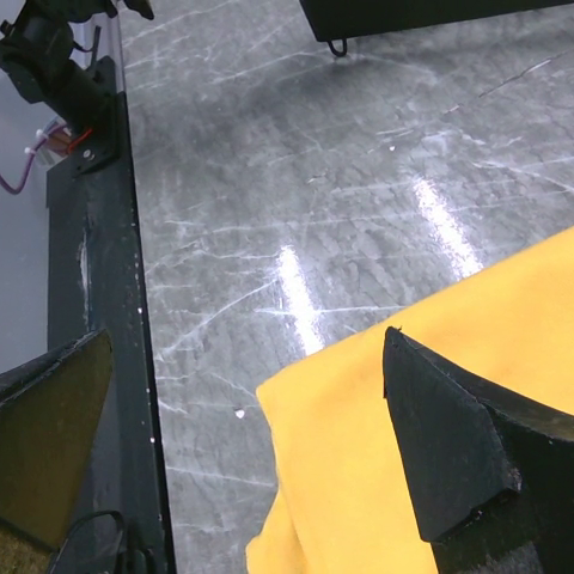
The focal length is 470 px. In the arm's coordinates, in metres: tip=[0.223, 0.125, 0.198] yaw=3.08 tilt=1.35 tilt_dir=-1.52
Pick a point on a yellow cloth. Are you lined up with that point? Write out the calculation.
Yellow cloth: pixel (539, 323)
Spot straight below the gripper: (371, 423)
Offset right in the image ≈ 0.100 m
Offset up in the image ≈ 0.045 m
Image right, in the arm's axes = (cos(yaw), sin(yaw)) = (cos(3.08), sin(3.08)) = (-0.998, 0.062)
Image up, in the arm's axes = (-sin(yaw), cos(yaw)) = (-0.062, -0.998)
Move = offset right × image right + offset up × image up = 0.100 × (-0.998, 0.062) + 0.045 × (-0.062, -0.998) = (-0.103, -0.039) m
New position = tip + move = (0.223, 0.125) + (-0.103, -0.039) = (0.120, 0.086) m
Length of the move = √((-0.103)² + (-0.039)²) = 0.110 m
Lined up (within 0.02 m)? 0.110 ≥ 0.02, so no
